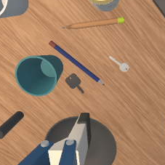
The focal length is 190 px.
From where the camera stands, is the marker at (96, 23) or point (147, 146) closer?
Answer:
the marker at (96, 23)
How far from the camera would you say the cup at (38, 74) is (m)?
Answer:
0.412 m
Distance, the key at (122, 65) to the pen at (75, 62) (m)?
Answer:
0.098 m
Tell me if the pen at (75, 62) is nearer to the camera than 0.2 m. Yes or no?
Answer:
no
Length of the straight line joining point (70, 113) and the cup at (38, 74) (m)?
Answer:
0.112 m
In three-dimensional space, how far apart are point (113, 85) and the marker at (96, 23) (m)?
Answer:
0.132 m
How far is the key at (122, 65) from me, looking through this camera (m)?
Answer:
0.396 m
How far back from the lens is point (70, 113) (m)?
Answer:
0.449 m
